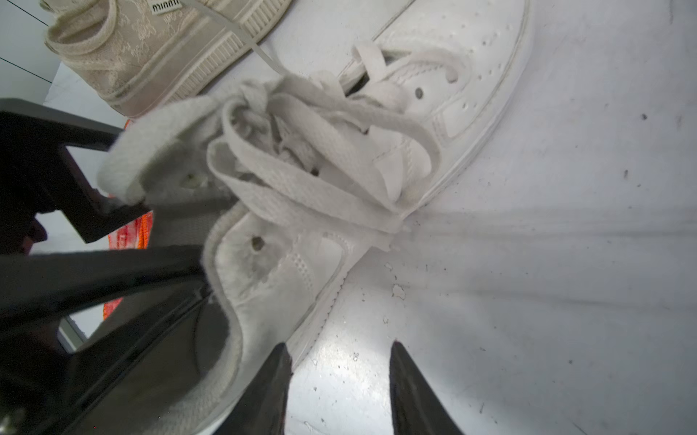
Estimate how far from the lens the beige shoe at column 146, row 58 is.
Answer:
21.6 cm.
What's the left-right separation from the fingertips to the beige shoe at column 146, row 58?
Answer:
Left: 17.3 cm.
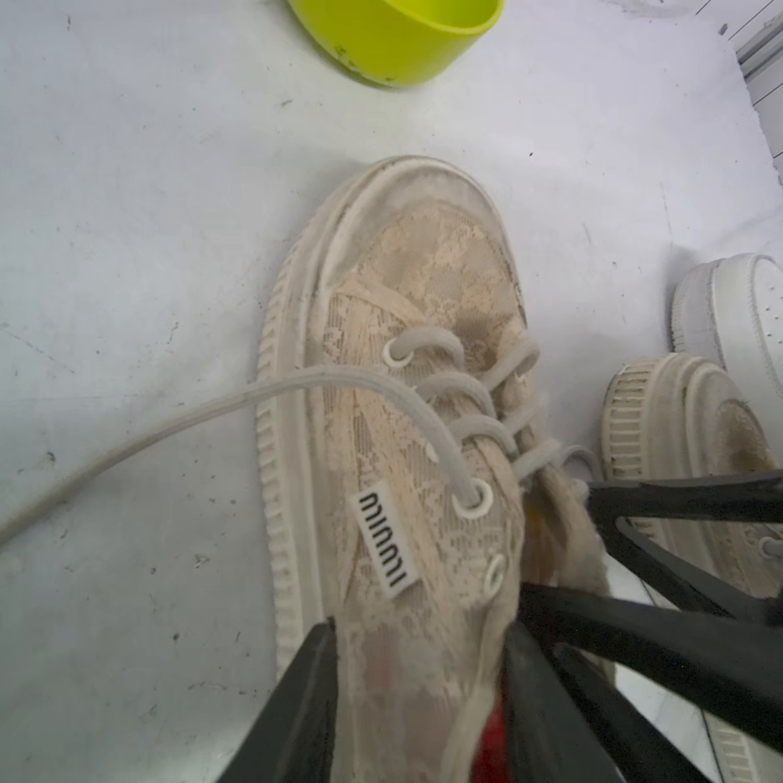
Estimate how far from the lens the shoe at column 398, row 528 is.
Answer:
10.5 cm.
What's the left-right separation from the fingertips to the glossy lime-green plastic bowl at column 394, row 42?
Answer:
Left: 0.4 cm.
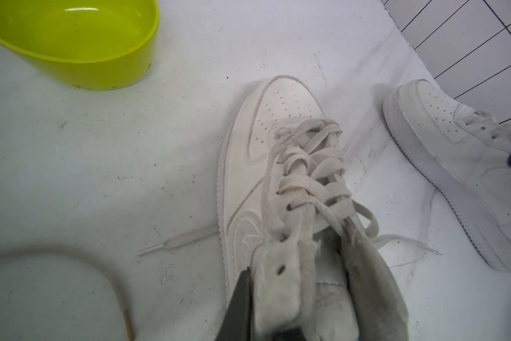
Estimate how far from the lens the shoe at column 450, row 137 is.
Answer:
23.5 cm.
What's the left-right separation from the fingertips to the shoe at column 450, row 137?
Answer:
Right: 24.0 cm.
